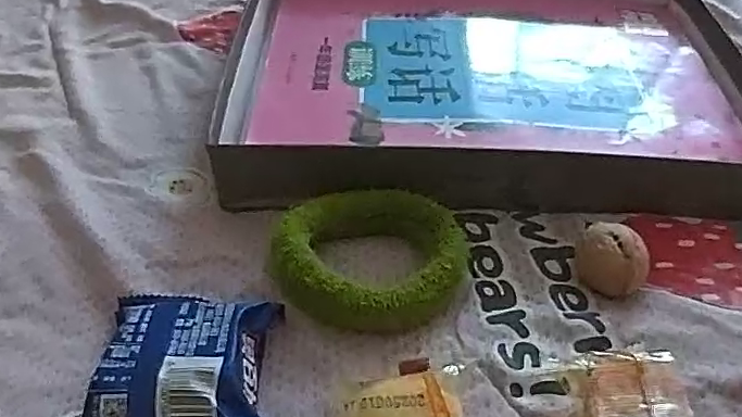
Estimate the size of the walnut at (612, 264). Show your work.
Actual span ≈ 3.3 cm
Edges: (612, 222), (612, 299)
Apparent span = 299 − 222 = 77 px
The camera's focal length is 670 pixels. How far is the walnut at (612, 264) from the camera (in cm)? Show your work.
Depth = focal length × actual span / apparent span = 670 × 3.3 / 77 = 28.7 cm
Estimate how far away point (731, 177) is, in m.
0.296
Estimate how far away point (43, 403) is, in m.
0.231
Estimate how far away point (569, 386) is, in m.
0.244
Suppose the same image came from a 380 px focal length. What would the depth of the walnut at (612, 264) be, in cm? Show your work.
Depth = focal length × actual span / apparent span = 380 × 3.3 / 77 = 16.3 cm
